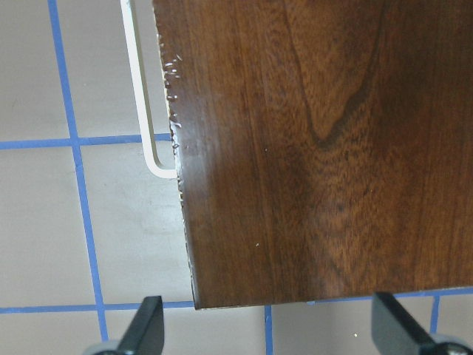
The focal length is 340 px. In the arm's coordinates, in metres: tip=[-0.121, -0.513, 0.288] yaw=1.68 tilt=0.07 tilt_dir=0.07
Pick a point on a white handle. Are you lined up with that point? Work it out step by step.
White handle: at (131, 35)
Going straight down, the gripper lands at: (257, 239)
Offset right in the picture: about -0.094 m
Offset up in the picture: about 0.149 m
Picture right, in the arm's axes = (cos(yaw), sin(yaw)) = (cos(1.68), sin(1.68)) = (-0.109, 0.994)
Picture up, in the arm's axes = (-sin(yaw), cos(yaw)) = (-0.994, -0.109)
Move = offset right * picture right + offset up * picture up = -0.094 * (-0.109, 0.994) + 0.149 * (-0.994, -0.109) = (-0.138, -0.110) m
Goal = tip + move = (-0.121, -0.513) + (-0.138, -0.110) = (-0.259, -0.623) m
Length of the move = sqrt((-0.138)^2 + (-0.110)^2) = 0.176 m
Lined up (within 0.02 m)? 0.176 >= 0.02, so no
